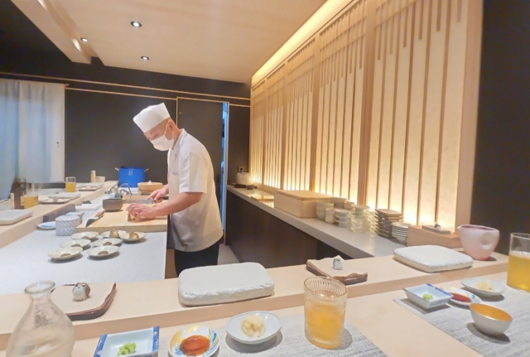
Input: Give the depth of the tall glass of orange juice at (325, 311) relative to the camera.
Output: 21.5 inches
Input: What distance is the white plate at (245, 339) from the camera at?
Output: 20.7 inches
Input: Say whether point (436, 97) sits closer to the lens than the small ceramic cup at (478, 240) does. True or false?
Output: False
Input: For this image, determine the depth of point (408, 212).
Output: 50.0 inches
